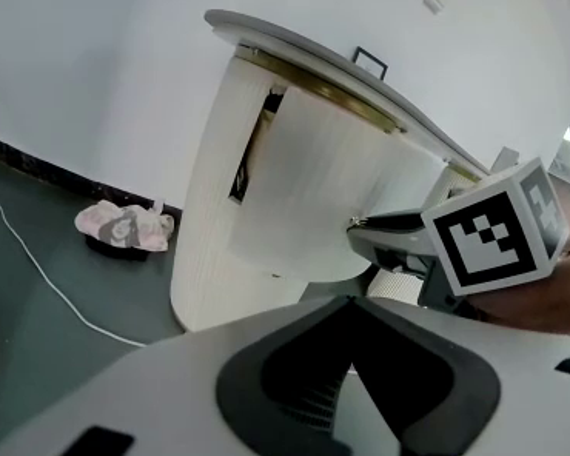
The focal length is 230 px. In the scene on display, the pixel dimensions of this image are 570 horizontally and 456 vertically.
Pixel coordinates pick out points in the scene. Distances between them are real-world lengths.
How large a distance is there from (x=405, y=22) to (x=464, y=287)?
1039 mm

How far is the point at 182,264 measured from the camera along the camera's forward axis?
604 millimetres

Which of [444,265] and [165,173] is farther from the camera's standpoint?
[165,173]

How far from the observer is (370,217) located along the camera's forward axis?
0.255 m

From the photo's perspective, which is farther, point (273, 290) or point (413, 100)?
point (413, 100)

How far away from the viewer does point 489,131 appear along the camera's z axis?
0.933 metres

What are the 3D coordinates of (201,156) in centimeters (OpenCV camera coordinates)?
(-17.8, -14.1, 47.8)

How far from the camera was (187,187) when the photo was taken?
93.7 centimetres

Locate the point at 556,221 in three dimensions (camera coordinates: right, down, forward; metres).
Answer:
(0.165, 0.005, 0.083)

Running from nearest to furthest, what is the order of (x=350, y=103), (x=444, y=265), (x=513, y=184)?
(x=513, y=184) → (x=444, y=265) → (x=350, y=103)

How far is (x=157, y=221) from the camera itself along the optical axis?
84.9cm

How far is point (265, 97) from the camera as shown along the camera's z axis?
0.335 metres

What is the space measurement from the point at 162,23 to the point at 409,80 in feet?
3.176

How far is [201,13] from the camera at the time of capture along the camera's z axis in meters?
0.584

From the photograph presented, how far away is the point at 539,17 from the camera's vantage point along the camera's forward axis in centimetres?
47.6

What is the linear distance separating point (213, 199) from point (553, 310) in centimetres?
50.0

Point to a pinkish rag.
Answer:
[124, 228]

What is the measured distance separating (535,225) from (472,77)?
4.136ft
